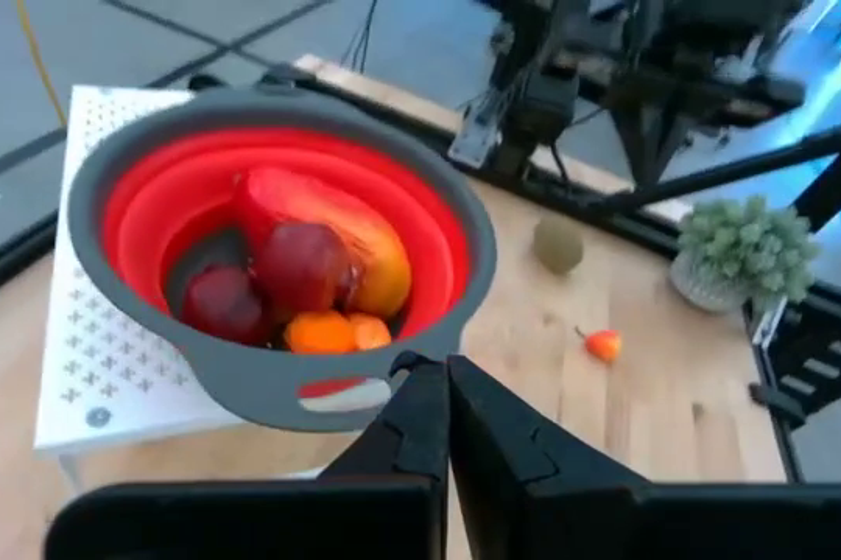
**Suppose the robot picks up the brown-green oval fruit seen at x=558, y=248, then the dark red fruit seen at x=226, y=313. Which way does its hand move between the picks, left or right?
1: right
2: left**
2

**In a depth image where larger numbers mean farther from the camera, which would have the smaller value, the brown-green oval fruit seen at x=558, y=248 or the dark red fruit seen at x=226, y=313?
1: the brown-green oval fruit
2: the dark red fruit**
2

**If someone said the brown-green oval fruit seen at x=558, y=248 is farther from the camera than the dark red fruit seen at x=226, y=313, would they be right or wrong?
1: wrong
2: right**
2

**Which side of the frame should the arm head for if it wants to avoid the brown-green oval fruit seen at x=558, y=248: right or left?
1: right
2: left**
2

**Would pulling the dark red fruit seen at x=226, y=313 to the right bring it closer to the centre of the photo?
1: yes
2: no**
1

